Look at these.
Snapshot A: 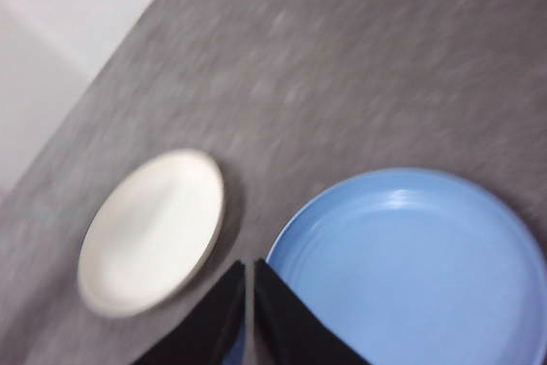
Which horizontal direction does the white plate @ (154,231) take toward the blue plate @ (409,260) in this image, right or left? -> Right.
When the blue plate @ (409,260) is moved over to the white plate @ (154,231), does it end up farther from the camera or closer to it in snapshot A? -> Farther.
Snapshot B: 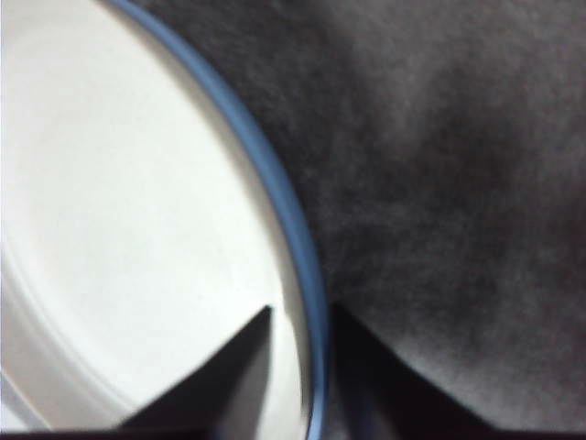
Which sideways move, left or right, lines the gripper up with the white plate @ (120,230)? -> Left.
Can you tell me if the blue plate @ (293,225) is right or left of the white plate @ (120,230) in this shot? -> Right.
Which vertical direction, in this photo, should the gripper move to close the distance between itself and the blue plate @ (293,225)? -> Up.
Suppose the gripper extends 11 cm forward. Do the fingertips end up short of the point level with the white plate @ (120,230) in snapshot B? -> No.
